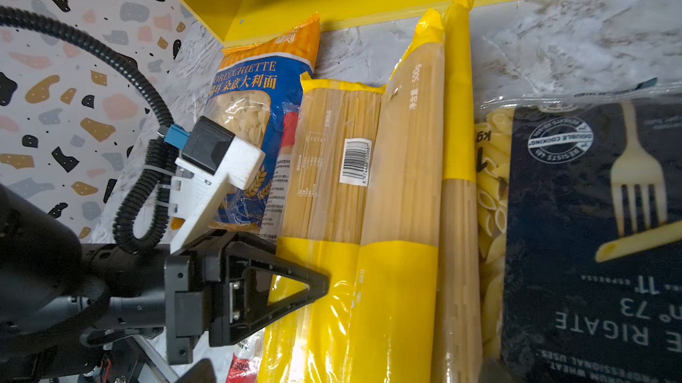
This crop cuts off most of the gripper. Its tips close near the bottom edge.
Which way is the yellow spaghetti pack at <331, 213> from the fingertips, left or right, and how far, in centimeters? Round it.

left: 1

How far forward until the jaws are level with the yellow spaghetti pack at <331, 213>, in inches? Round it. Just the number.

5

